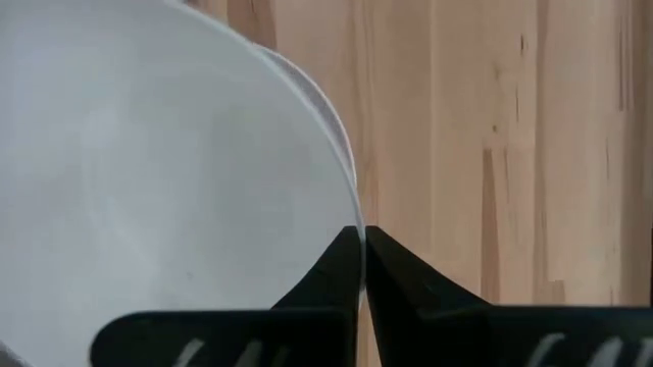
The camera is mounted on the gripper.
[INFO] 3D dist the spot at x=16, y=113 to the spot at x=166, y=196 (inches): 2
[INFO] depth reading for the spot at x=398, y=185 (inches): 11
[INFO] depth at the spot at x=166, y=196 (inches): 5
[INFO] the spot at x=562, y=191–the spot at x=353, y=234 distance (inches): 10
[INFO] nearest to cam (the spot at x=490, y=264|the spot at x=74, y=282): spot at x=74, y=282
